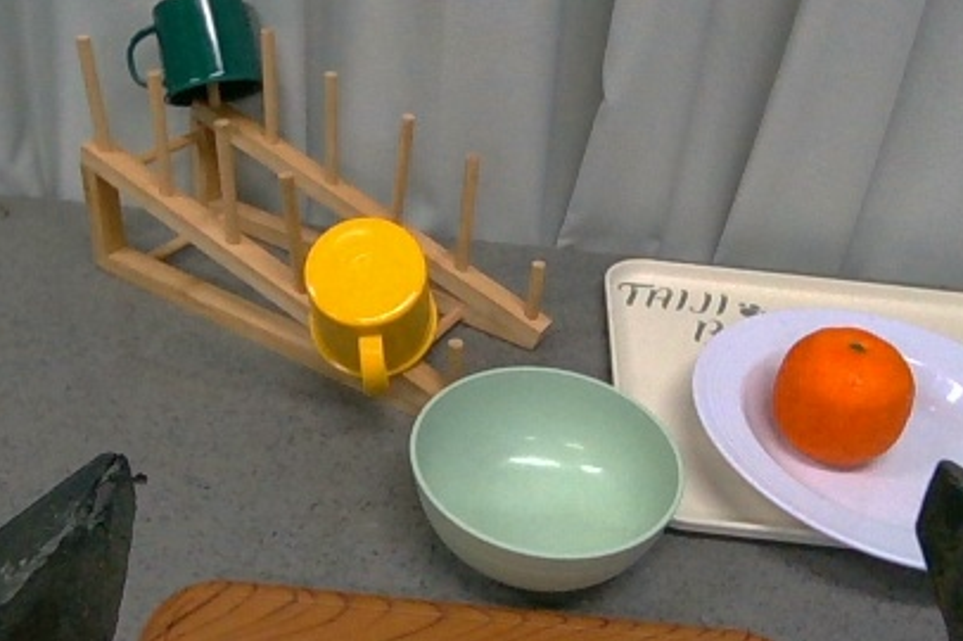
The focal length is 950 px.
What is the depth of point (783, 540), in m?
0.51
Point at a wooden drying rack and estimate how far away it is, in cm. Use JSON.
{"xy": [212, 229], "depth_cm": 60.9}
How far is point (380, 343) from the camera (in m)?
0.51
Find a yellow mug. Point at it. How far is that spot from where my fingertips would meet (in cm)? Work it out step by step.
Where the fingertips would meet: at (526, 488), depth ≈ 10.2 cm
Yellow mug: at (366, 267), depth ≈ 51.6 cm
Ahead = object depth - fingertip depth = 51.6 - 10.2 = 41.4 cm
Right of the fingertips ≈ -4.5 cm
Down from the fingertips ≈ -4.5 cm
Total distance = sqrt(ahead^2 + right^2 + down^2) = sqrt(41.4^2 + (-4.5)^2 + (-4.5)^2) = 41.9 cm
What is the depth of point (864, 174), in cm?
69.9
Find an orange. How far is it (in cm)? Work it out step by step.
Position in the image: (845, 385)
Opposite edges: (811, 458), (872, 335)
Apparent span = sqrt((872 - 811)^2 + (458 - 335)^2) = 137 px
Real span ≈ 7.8 cm
Depth = focal length * real span / apparent span = 950 * 7.8 / 137 = 54.1 cm
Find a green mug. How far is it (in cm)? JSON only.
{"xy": [207, 41], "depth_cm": 67.6}
